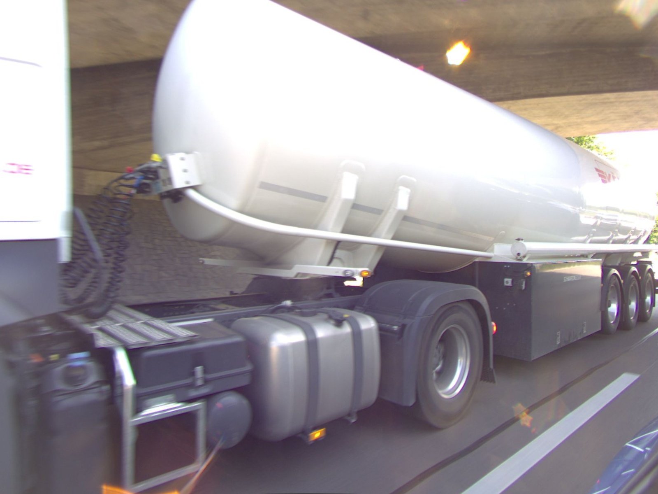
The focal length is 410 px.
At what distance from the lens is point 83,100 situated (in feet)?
5.45

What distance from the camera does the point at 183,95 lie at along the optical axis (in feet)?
6.39

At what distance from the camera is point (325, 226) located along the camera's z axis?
313 cm

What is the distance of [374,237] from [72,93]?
7.84 ft

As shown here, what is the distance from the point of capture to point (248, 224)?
3.47 m

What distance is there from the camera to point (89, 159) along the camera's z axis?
5.55 feet

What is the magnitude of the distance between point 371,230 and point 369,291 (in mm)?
1694

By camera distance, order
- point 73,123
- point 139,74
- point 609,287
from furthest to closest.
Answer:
1. point 609,287
2. point 139,74
3. point 73,123

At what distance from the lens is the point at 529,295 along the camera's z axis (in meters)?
4.74

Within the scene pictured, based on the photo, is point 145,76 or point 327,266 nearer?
point 145,76

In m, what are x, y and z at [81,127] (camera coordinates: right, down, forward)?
(-1.04, -0.48, 1.67)

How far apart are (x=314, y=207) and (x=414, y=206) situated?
1051mm

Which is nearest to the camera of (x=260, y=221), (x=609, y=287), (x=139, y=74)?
(x=139, y=74)

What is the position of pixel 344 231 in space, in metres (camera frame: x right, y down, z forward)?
(0.12, -0.12, 3.25)

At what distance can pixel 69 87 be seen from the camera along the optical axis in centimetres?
163

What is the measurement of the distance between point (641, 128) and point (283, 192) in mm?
20108

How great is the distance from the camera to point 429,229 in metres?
4.10

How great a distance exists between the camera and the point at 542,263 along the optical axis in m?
4.74

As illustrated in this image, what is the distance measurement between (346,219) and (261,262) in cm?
132

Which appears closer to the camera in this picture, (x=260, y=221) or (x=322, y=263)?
(x=260, y=221)

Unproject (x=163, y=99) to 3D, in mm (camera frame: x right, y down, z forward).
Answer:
(-783, -674, 1891)

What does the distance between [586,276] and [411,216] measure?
3.42 m

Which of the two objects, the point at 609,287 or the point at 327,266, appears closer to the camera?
the point at 327,266
